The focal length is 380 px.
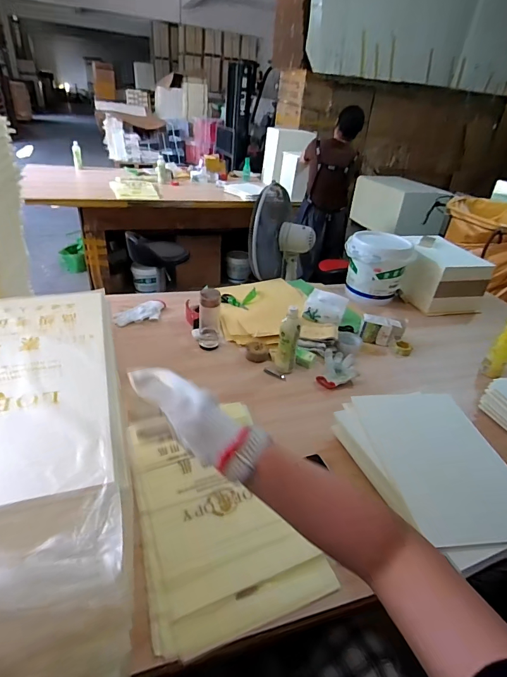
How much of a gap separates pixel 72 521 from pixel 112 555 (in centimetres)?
5.1

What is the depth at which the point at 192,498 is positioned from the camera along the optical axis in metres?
0.77

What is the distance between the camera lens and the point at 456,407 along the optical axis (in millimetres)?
884

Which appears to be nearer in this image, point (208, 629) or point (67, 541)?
point (67, 541)

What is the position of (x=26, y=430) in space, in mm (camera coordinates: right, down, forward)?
(-223, 90, 370)

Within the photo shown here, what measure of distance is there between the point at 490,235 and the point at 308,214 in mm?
1075

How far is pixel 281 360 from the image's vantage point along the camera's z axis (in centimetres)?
112.2

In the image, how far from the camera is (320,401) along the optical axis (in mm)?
1133

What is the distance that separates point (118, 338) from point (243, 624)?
34.91 inches

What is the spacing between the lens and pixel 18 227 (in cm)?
107.2

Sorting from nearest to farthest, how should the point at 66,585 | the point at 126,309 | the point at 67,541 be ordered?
the point at 66,585
the point at 67,541
the point at 126,309

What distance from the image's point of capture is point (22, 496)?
31.5cm

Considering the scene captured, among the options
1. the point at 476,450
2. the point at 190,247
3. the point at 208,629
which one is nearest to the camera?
the point at 208,629

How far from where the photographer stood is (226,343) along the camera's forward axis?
1232 mm

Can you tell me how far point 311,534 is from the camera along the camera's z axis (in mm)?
397

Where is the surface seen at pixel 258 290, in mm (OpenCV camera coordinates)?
(19, -193, 1506)

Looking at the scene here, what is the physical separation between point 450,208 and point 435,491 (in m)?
2.10

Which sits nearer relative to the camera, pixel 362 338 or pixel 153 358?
pixel 153 358

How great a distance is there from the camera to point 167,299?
1378mm

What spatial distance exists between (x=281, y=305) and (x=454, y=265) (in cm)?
84.1

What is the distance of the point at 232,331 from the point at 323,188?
1.52 metres

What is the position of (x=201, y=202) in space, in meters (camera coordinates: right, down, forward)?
(-0.354, -0.920, 2.565)

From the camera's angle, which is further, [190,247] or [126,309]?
[190,247]
